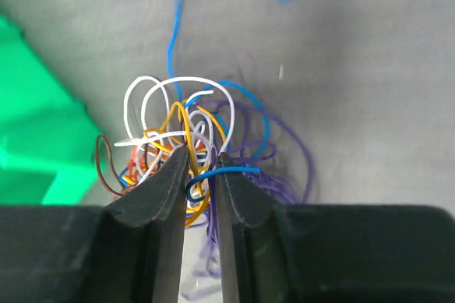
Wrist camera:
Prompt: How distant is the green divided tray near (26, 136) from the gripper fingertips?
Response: 134 millimetres.

